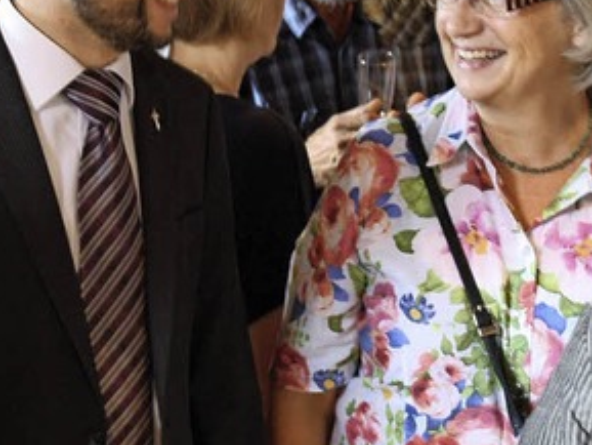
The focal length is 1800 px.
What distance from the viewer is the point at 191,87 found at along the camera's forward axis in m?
2.73

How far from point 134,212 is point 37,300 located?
0.22m

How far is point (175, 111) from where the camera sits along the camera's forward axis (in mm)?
2668

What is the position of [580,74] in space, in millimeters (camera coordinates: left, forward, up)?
(-451, 2837, 234)

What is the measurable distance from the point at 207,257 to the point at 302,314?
8.3 inches

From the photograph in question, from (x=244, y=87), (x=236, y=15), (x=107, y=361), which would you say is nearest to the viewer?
(x=107, y=361)

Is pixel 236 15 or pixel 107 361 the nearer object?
pixel 107 361

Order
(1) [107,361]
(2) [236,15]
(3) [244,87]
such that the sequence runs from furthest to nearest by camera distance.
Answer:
(3) [244,87], (2) [236,15], (1) [107,361]

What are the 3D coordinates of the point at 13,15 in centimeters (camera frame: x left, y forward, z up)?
(40, 255, 29)

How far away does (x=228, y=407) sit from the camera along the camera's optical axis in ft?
8.74

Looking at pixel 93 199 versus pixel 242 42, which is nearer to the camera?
pixel 93 199

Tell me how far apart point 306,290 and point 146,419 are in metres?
0.38

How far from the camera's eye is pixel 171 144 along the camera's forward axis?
2.63 meters

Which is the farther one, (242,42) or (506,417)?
(242,42)

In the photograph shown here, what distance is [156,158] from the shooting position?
8.51ft

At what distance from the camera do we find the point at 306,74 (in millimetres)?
4479

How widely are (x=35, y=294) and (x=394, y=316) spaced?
0.61m

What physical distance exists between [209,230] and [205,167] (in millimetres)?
95

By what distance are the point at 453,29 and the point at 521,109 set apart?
0.55 ft

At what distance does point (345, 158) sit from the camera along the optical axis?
2.83m

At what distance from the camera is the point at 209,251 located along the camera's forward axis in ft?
8.73

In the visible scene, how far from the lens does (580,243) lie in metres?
2.75

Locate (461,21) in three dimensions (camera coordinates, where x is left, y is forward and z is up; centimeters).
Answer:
(-26, 276, 31)
